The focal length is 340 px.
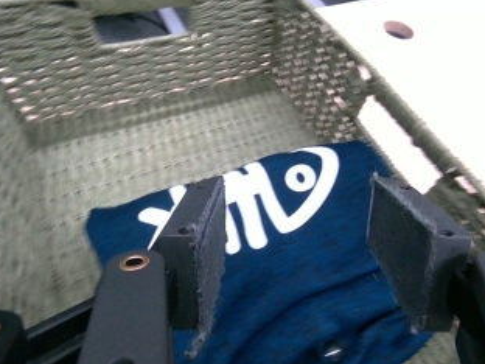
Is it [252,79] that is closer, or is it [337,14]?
[252,79]

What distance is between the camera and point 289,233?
0.759 feet

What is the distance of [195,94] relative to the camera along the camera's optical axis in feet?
1.221

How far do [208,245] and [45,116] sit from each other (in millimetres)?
318

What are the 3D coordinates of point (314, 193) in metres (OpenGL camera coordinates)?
(0.053, -0.009, -0.244)

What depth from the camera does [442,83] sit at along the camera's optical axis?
418 mm

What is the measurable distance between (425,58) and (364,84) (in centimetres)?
27.7

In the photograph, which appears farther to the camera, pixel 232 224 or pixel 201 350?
pixel 232 224

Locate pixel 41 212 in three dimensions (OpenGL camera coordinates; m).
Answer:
(-0.161, -0.024, -0.283)

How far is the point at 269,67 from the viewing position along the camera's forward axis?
385mm

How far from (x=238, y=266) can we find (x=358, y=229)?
0.287 feet

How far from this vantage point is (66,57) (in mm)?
299

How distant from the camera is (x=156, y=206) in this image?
0.751 ft

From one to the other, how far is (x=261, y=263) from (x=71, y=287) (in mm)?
143

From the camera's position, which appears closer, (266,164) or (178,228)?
(178,228)

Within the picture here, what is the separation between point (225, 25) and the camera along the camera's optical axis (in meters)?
0.329

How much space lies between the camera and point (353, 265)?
218mm
